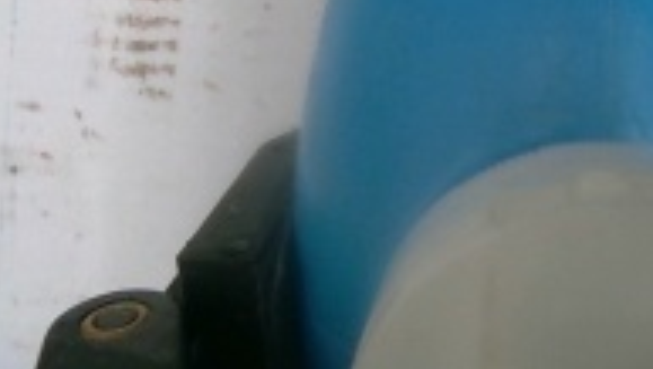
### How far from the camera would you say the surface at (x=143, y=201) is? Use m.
It's roughly 0.372 m from the lens.

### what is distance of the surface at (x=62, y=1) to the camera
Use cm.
Its depth is about 35.8 cm.

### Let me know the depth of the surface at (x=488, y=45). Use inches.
Depth: 2.4 in.

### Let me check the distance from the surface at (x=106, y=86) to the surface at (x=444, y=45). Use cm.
The distance is about 32.2 cm.

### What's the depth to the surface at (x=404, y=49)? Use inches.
Roughly 2.6 in.

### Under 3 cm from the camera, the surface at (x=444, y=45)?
No.

